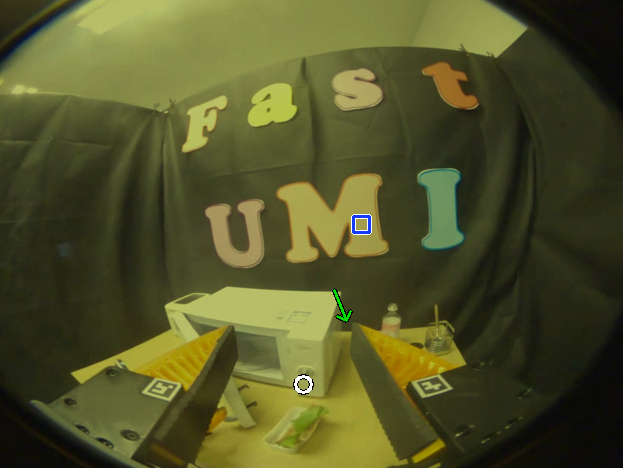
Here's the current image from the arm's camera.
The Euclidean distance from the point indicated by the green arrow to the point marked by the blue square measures 41.0cm.
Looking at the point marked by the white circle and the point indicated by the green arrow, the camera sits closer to the point marked by the white circle.
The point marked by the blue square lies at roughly 77.4cm from the camera.
